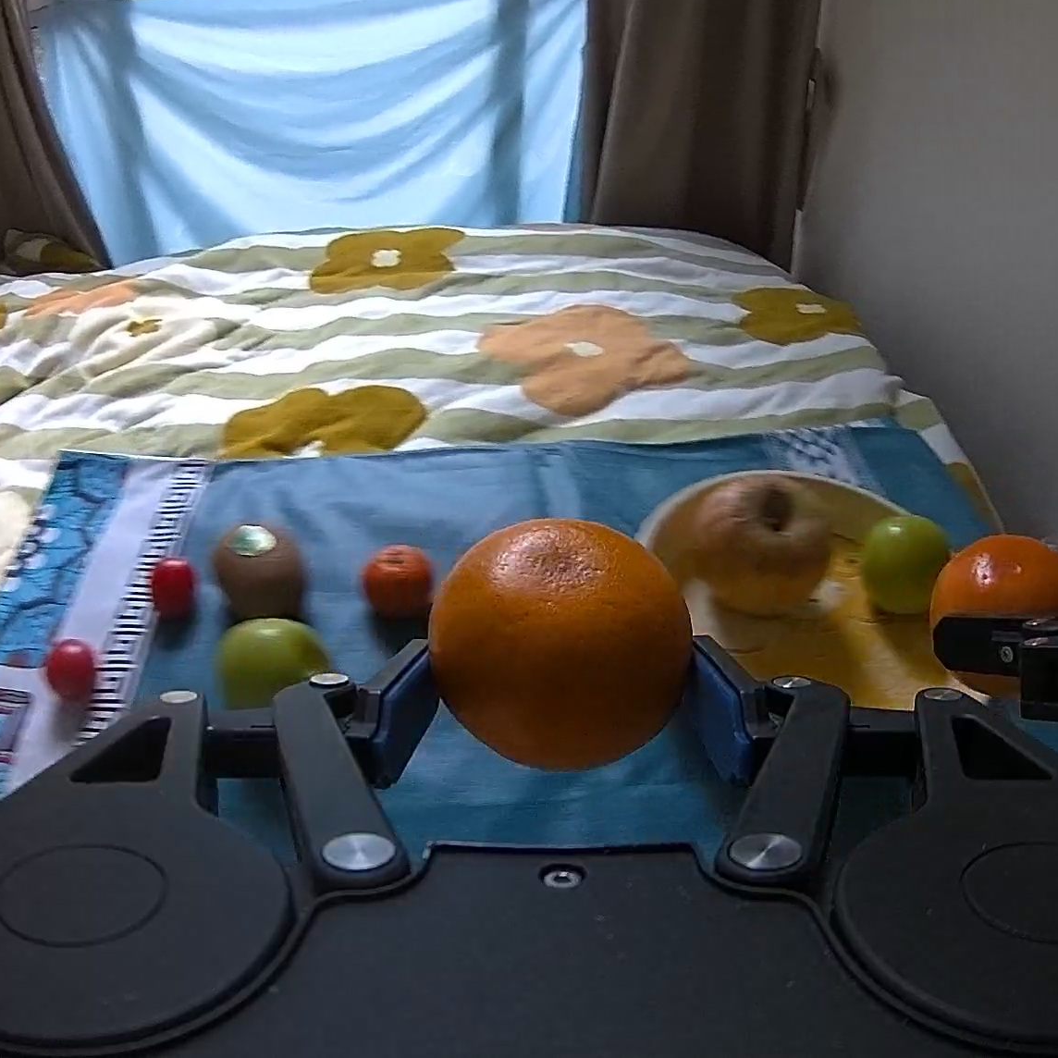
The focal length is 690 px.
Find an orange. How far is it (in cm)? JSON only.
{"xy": [561, 633], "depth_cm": 12.2}
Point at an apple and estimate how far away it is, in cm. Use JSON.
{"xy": [268, 655], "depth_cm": 27.0}
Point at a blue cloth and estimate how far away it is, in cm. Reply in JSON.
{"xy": [387, 100], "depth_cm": 136.9}
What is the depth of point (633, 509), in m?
0.42
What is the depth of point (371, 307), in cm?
104.3
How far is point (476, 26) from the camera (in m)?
1.30
